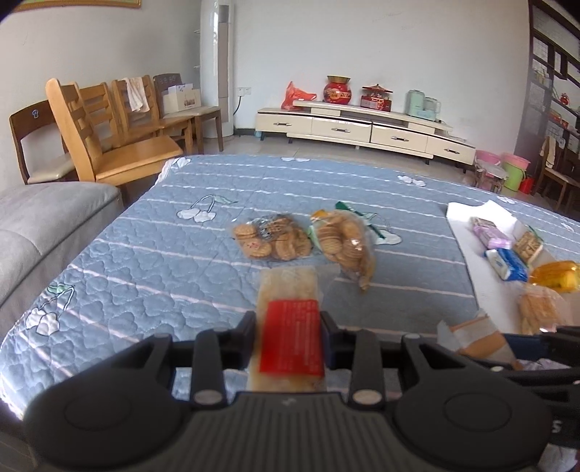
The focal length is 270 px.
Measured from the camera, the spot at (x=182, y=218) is 0.38 meters away.
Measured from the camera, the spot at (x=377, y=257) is 0.32 meters away.
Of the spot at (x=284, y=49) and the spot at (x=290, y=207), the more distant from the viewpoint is the spot at (x=284, y=49).
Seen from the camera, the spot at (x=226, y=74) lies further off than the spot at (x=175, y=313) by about 1.97 meters.
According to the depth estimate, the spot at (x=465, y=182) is 1.96 meters from the camera.
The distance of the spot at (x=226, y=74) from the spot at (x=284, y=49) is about 0.62 meters.
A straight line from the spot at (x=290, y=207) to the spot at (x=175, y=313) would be 0.24 meters long.
